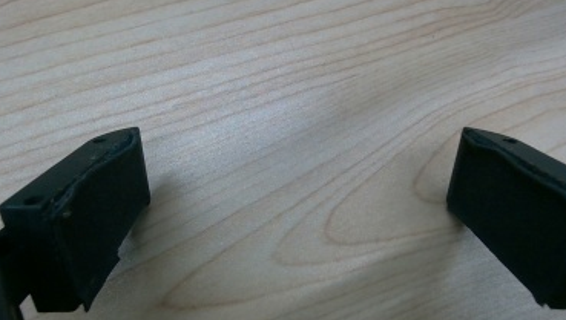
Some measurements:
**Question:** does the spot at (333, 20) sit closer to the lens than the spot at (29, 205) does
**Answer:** Nope

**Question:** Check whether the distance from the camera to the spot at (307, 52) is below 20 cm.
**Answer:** Yep

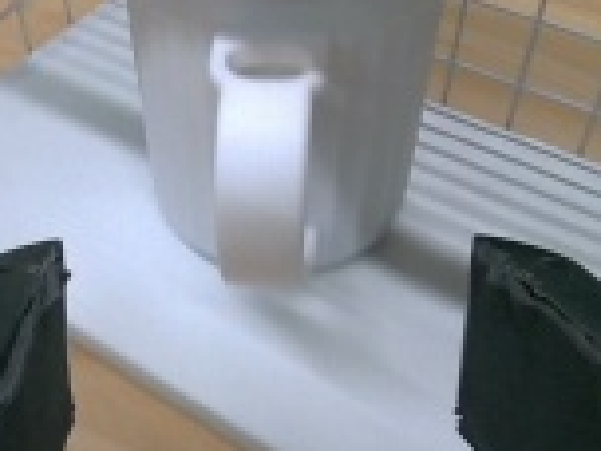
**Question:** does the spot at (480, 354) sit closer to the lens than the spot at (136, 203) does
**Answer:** Yep

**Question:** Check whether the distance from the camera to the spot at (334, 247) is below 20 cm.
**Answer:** Nope

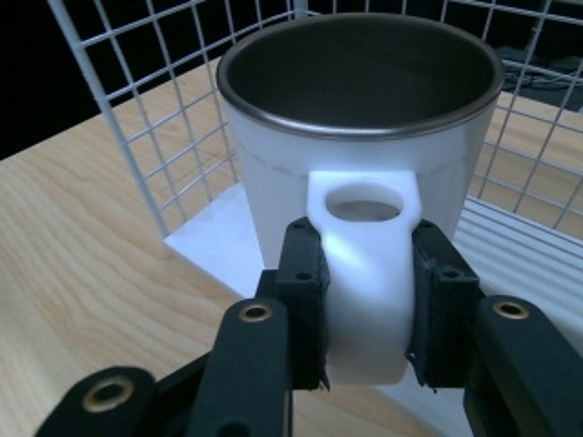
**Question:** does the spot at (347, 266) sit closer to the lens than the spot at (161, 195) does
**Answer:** Yep

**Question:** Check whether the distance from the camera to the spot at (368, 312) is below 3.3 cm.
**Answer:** Nope

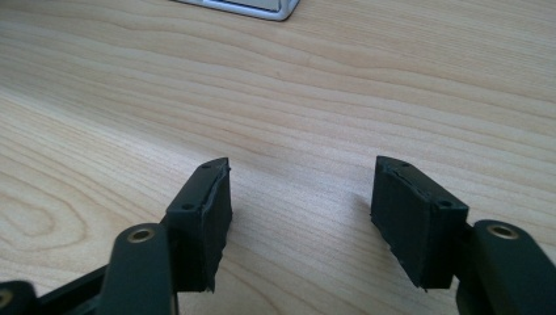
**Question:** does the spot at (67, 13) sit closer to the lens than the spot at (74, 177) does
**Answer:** Nope

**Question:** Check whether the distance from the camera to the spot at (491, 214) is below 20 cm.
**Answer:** Yep

